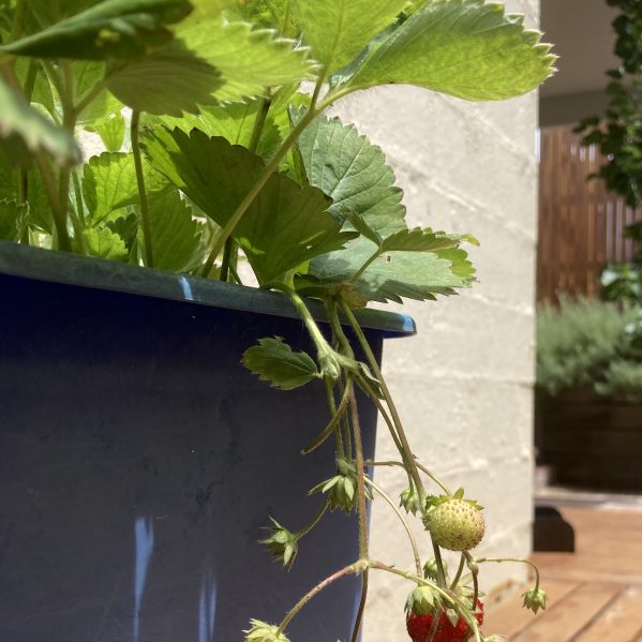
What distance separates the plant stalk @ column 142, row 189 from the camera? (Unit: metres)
0.466 m.

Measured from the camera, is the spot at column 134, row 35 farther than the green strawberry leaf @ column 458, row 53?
No.

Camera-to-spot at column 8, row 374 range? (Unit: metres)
0.430 m.

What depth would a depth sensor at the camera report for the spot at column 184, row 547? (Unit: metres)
0.475 m.

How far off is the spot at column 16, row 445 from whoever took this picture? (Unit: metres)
0.433 m.

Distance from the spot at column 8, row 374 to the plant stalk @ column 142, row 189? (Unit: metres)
0.081 m.

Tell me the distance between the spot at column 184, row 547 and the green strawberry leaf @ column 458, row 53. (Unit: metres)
0.188 m.

